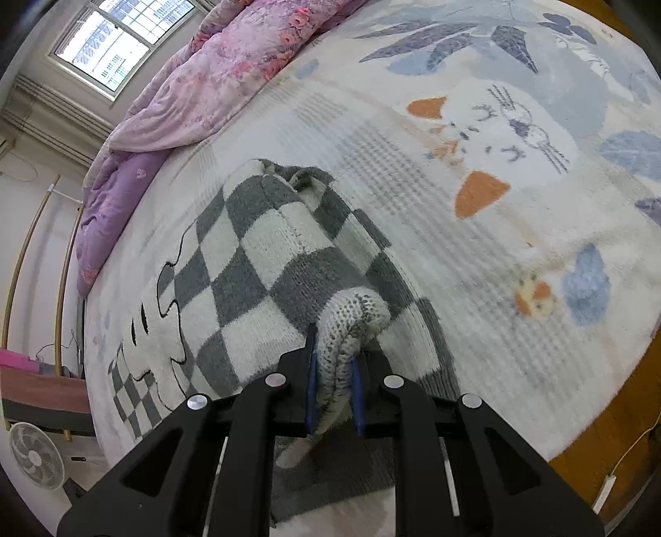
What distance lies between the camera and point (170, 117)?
50.6 cm

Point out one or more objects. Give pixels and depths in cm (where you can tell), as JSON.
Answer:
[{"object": "bright window", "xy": [111, 41]}, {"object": "grey-and-white checked sweater", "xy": [256, 256], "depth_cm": 16.7}, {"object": "pink flowered quilt", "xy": [231, 70], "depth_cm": 41.5}, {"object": "white floor fan", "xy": [35, 454]}]

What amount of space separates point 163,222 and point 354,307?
0.536 meters

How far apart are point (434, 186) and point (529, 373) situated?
0.181 metres

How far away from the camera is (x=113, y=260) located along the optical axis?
63.4 cm

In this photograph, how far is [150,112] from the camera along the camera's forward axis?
51.1 cm

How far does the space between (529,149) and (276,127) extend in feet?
1.168

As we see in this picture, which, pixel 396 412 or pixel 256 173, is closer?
pixel 396 412

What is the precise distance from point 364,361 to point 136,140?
87.4 cm

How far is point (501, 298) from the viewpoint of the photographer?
6.38 inches

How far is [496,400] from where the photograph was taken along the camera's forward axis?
5.64 inches

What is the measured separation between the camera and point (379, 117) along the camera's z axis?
0.263 meters

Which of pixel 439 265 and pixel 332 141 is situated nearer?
pixel 439 265

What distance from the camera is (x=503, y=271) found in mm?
166

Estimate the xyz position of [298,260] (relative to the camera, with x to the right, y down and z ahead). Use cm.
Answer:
(-1.8, -0.5, 14.6)

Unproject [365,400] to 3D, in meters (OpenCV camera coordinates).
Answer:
(0.011, 0.042, 0.074)

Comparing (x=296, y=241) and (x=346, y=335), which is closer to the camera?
(x=346, y=335)

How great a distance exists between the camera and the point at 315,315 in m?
0.126
